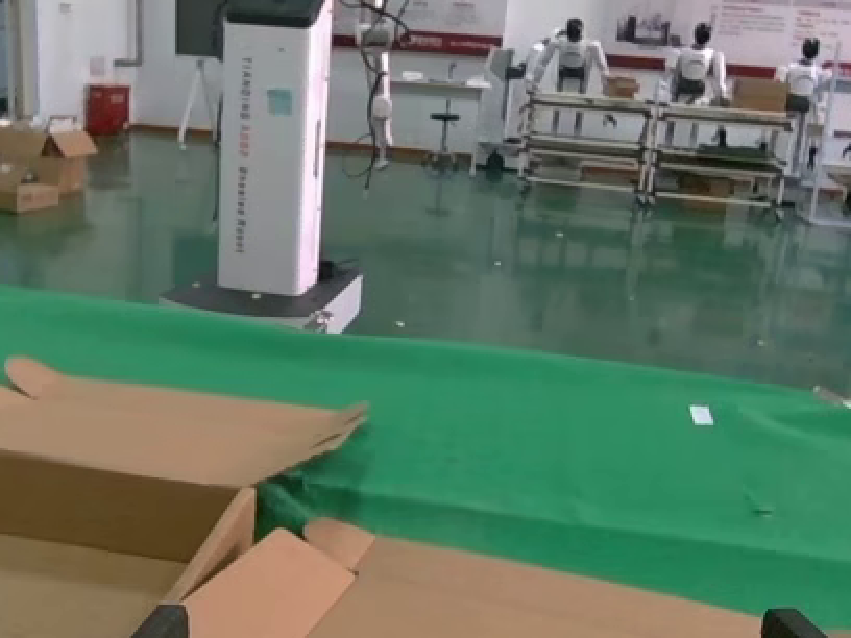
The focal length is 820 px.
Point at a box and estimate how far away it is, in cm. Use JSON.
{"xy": [754, 94], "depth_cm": 557.6}
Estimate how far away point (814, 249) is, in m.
4.909
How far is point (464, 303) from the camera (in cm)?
360.0
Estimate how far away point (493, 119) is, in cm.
630.0
